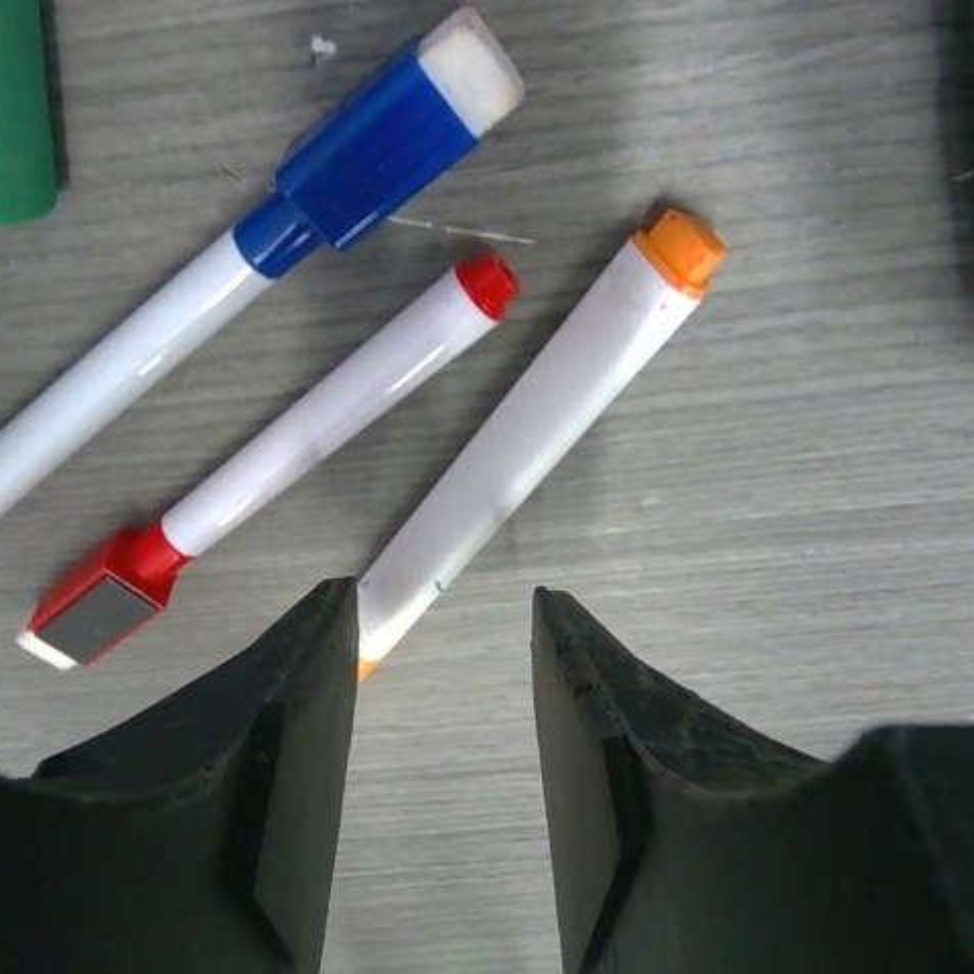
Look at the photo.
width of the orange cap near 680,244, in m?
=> 0.010 meters
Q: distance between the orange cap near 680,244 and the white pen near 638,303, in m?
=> 0.009 meters
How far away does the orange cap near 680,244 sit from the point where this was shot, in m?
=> 0.115 meters
